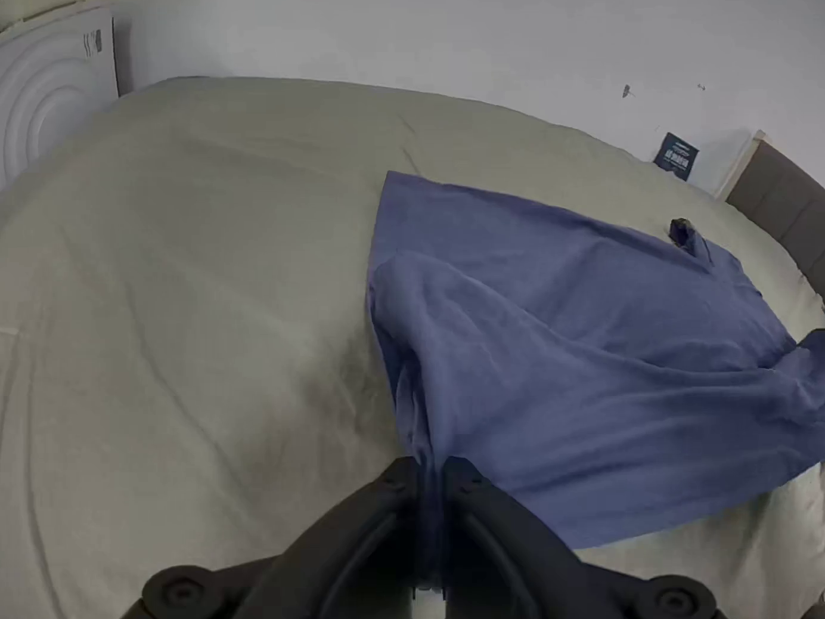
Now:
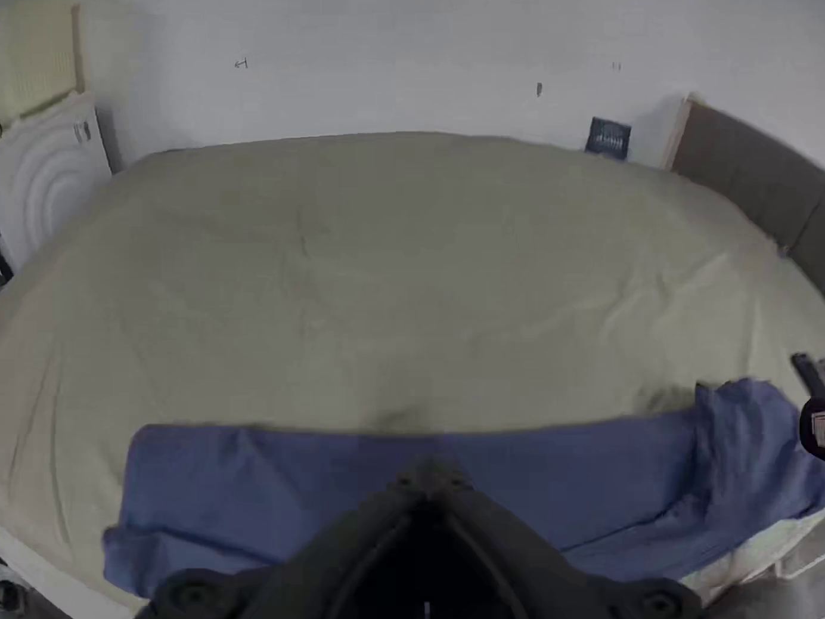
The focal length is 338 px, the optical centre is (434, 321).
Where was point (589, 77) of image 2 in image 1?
[673, 93]
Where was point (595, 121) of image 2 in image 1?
[669, 137]
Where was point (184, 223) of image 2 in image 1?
[232, 165]
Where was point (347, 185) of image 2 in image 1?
[458, 156]
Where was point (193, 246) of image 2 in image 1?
[256, 204]
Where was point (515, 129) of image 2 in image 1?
[591, 127]
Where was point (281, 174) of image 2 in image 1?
[360, 123]
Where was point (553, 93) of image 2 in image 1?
[637, 99]
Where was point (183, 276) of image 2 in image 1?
[248, 255]
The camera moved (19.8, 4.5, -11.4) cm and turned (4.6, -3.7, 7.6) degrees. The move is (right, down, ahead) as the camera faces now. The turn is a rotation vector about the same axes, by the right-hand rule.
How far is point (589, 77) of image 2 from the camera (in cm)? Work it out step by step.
In image 1: (673, 93)
Lens distortion: too large to triangulate
Depth ~ 87.5 cm
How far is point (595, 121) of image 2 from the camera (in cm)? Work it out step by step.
In image 1: (669, 137)
Lens distortion: too large to triangulate
Depth ~ 98.7 cm
